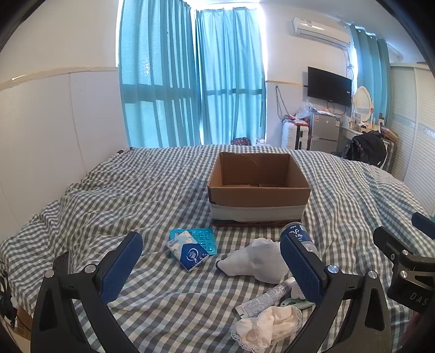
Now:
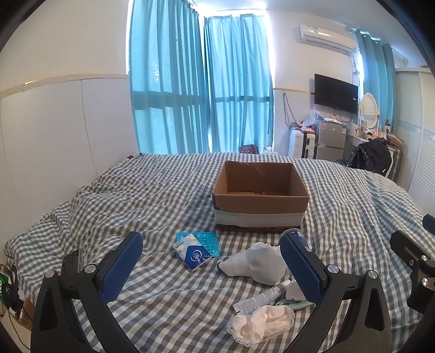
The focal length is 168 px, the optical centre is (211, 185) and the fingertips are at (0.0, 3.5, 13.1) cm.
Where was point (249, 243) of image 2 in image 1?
[248, 239]
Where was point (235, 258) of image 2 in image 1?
[234, 256]
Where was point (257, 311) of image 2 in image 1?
[262, 314]
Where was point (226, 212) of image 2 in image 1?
[222, 206]
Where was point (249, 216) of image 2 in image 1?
[247, 209]
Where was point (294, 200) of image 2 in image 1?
[295, 192]
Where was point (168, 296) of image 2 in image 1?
[165, 301]
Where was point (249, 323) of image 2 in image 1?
[255, 328]
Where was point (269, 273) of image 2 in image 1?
[272, 271]
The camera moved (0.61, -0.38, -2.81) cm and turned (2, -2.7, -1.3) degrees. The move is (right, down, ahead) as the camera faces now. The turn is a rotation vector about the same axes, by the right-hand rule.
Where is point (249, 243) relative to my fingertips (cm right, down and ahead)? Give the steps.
Same point in image 1: (248, 239)
Lens distortion: small
Without the rotation = (248, 239) rotated by (-2, 2.7, 1.3) degrees = (256, 247)
Disparity in x = 256 - 249 = 7 px, too small to triangulate
Depth by eye ~ 36.3 cm
Right of the camera ~ 8.8 cm
Down from the camera ~ 13.4 cm
From the fingertips = (right, down, depth) - fingertips = (8.8, 13.4, 36.3) - (0.0, 3.5, 13.1) = (8.8, 9.9, 23.2) cm
Between the fingers? no
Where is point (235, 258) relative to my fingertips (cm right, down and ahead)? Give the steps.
Same point in image 1: (234, 256)
Lens distortion: small
Without the rotation = (234, 256) rotated by (-2, 2.7, 1.3) degrees = (241, 264)
Disparity in x = 241 - 235 = 6 px, too small to triangulate
Depth by eye ~ 28.8 cm
Right of the camera ~ 4.4 cm
Down from the camera ~ 13.6 cm
From the fingertips = (right, down, depth) - fingertips = (4.4, 13.6, 28.8) - (0.0, 3.5, 13.1) = (4.4, 10.1, 15.7) cm
Between the fingers? no
